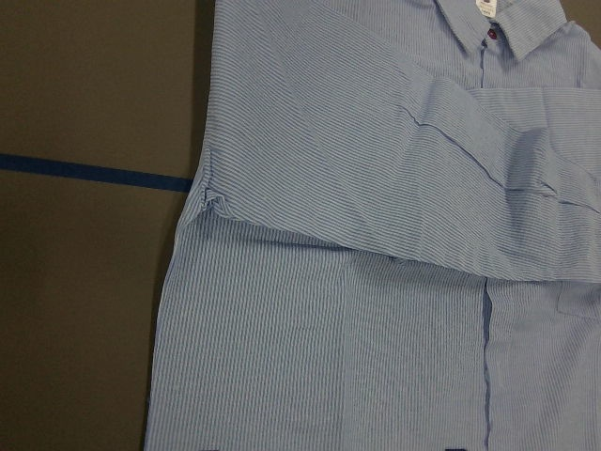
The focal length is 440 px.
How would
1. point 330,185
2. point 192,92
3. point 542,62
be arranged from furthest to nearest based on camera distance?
point 542,62 > point 330,185 > point 192,92

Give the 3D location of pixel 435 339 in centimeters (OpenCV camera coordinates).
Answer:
(10.7, 8.9, 34.8)

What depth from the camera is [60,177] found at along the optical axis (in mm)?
274

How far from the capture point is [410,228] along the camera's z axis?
346 mm

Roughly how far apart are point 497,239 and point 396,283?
0.112 m

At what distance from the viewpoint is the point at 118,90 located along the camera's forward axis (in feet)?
0.971

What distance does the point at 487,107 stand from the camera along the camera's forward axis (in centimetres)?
41.5

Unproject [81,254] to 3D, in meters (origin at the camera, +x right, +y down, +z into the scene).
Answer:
(-0.136, 0.016, 0.270)

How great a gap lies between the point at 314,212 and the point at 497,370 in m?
0.205

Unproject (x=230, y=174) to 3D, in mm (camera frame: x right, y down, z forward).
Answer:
(-49, -37, 301)

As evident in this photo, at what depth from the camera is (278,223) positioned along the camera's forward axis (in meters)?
0.309

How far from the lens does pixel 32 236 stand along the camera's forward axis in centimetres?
26.2

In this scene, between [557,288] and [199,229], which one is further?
[557,288]

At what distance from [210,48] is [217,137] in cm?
7.3

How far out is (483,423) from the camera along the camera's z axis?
35.1 centimetres

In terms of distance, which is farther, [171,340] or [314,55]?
[314,55]

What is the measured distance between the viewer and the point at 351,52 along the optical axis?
371mm

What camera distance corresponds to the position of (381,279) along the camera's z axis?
1.122ft

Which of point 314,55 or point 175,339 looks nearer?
point 175,339

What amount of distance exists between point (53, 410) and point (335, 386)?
0.583 feet

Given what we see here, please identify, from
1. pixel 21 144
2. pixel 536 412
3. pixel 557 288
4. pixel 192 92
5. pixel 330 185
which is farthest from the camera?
pixel 557 288

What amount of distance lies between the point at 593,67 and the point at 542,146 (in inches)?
5.78

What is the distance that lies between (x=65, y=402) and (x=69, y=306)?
5.5 centimetres
